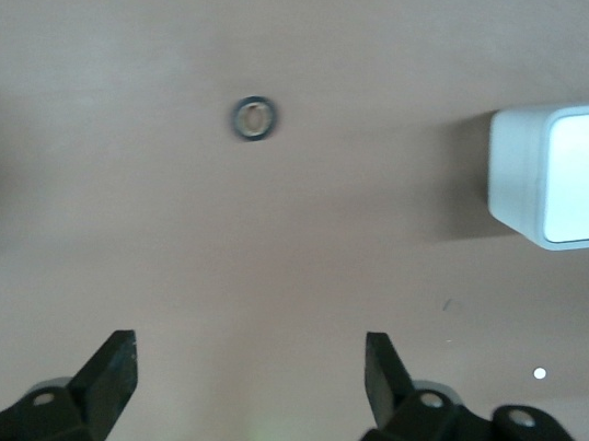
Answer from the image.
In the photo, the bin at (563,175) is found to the right of the gripper.
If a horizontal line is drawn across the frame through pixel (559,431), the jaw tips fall above it.
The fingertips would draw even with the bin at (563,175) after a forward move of 26.6 cm.
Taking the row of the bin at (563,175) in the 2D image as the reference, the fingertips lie below it.
